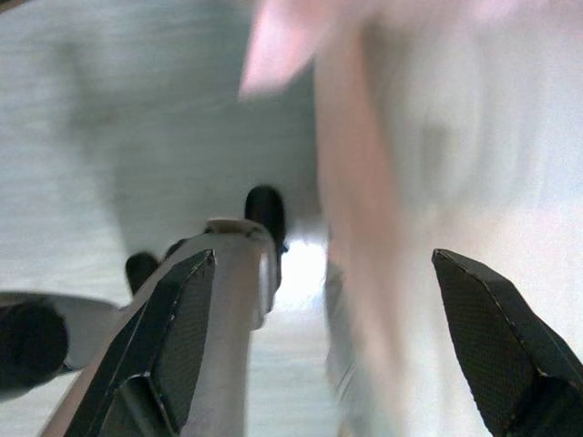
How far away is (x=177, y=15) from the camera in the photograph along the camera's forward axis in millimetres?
585

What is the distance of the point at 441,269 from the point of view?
0.110 m

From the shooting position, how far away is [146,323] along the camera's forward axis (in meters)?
0.076

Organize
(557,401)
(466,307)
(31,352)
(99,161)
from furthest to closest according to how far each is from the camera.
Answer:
(99,161) > (31,352) > (466,307) > (557,401)

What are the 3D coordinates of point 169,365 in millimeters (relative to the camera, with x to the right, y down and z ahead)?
(-25, 31, 75)

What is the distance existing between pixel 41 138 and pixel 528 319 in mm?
714

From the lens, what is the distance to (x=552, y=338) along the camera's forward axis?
72 millimetres

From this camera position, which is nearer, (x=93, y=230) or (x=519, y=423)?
(x=519, y=423)

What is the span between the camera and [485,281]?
0.087m

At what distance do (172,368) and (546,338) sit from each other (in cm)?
7.5

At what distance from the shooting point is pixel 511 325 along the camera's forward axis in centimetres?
7.5

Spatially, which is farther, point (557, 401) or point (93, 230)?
point (93, 230)

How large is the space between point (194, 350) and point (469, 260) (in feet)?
0.249

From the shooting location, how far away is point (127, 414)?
0.067 metres

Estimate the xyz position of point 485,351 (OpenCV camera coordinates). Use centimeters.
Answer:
(4.4, 3.2, 8.4)

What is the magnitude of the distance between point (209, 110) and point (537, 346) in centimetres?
59.0

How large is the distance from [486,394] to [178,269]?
0.262 ft

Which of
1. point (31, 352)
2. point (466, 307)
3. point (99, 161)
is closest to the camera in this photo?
point (466, 307)

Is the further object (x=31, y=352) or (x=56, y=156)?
(x=56, y=156)

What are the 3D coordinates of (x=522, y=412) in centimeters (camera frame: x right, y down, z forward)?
(4.6, 4.0, 7.4)

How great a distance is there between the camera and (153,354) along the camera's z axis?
0.231 ft

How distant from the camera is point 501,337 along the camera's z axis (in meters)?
0.078
